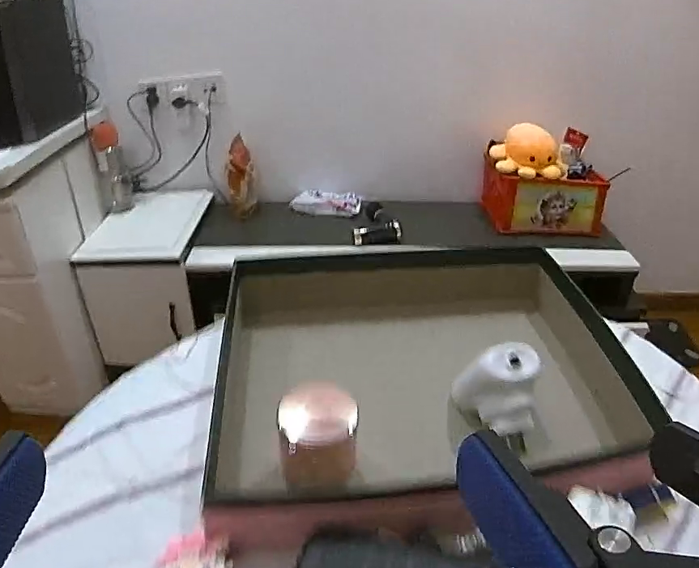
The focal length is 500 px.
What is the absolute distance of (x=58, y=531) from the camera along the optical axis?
0.233 m

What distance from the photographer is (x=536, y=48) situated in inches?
48.58

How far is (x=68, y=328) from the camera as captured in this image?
1.087 metres

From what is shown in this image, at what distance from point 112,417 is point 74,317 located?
95.7cm

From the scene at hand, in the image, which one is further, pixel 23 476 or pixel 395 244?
pixel 395 244

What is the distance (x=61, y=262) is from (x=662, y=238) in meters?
1.910

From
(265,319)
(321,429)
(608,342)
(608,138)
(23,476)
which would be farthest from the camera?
(608,138)

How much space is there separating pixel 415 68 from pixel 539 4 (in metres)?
0.422

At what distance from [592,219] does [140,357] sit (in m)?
1.306

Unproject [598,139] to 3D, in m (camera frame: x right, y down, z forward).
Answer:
(0.797, -0.438, 1.374)

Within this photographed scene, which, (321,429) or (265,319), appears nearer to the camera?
(321,429)

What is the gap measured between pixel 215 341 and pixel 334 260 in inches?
4.80

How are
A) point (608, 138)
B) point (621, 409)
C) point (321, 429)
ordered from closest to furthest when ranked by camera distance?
point (321, 429) → point (621, 409) → point (608, 138)

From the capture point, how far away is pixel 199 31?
117.5 cm

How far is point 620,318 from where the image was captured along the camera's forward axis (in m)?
1.185

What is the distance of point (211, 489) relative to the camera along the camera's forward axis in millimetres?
222

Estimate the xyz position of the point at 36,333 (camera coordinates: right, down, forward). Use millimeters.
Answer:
(-747, 122, 1029)

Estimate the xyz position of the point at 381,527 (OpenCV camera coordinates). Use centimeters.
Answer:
(2.1, 12.5, 23.8)

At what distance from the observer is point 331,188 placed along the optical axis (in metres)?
1.431

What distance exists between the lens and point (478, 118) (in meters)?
1.339

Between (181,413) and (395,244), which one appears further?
(395,244)

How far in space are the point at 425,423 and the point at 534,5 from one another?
1.293m

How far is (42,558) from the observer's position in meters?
0.215
